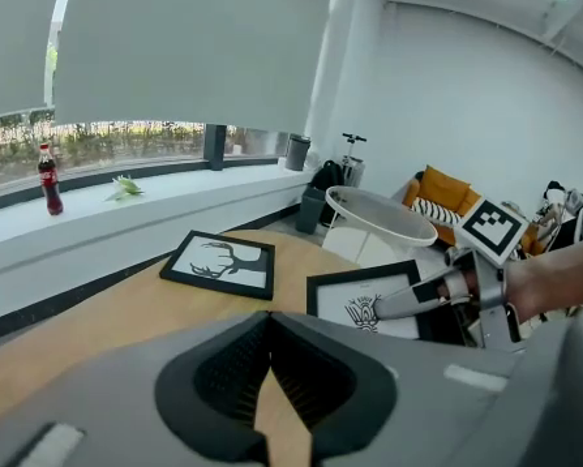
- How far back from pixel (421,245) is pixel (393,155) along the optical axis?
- 150.2 centimetres
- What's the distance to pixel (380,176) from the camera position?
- 245.3 centimetres
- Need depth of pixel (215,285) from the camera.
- 32.0 centimetres
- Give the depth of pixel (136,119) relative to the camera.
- 59.3 centimetres
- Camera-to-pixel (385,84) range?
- 197.6 centimetres
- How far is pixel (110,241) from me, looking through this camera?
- 56.4 centimetres
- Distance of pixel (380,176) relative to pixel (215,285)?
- 264.2 centimetres
